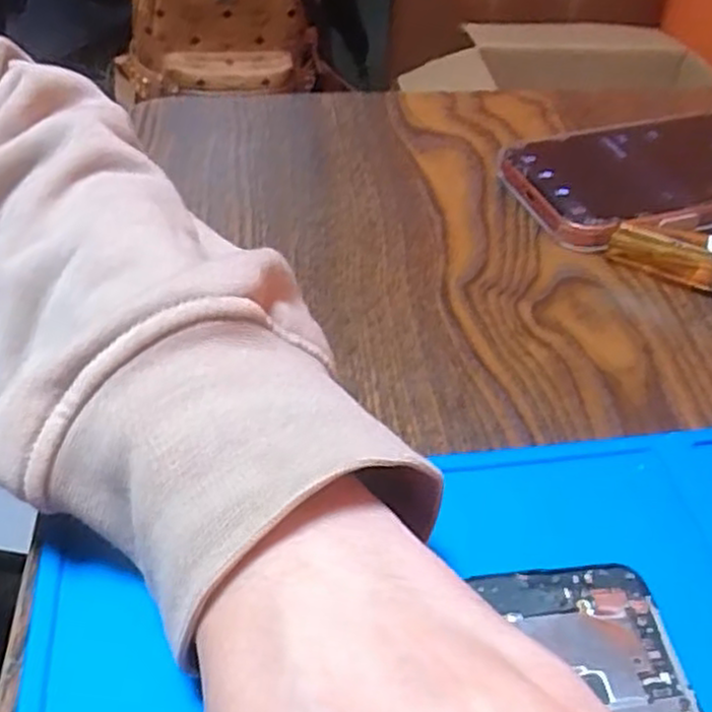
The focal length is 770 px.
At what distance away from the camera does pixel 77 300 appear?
0.225 m

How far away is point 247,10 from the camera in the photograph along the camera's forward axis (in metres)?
0.927

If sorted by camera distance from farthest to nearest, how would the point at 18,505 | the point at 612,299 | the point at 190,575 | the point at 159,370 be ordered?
the point at 18,505
the point at 612,299
the point at 159,370
the point at 190,575

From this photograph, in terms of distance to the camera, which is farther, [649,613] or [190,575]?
[649,613]

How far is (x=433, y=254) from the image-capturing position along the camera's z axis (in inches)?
12.94

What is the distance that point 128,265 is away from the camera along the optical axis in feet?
0.740

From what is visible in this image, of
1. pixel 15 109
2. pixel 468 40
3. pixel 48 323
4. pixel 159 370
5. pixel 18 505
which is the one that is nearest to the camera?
pixel 159 370

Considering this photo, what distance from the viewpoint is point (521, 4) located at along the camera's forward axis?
3.868 feet

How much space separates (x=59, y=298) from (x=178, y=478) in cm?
8.7

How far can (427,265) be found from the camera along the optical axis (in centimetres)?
32.2

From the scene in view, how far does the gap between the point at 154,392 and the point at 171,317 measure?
2.0 centimetres

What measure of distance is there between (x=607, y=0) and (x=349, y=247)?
1027 mm

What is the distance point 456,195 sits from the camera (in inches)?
14.48

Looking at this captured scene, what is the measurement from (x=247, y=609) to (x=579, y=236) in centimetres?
23.7

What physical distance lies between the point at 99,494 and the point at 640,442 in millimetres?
165

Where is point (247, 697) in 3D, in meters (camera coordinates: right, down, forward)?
(-0.020, 0.063, 0.137)

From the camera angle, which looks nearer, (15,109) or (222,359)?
(222,359)

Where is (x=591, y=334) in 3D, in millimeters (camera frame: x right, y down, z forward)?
(89, -8, 291)

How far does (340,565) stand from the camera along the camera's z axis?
6.07 inches

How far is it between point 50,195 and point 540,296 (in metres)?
0.182

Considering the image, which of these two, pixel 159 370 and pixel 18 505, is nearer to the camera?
pixel 159 370

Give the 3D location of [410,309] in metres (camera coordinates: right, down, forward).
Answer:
(0.021, -0.018, 0.300)

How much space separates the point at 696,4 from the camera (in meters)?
1.427
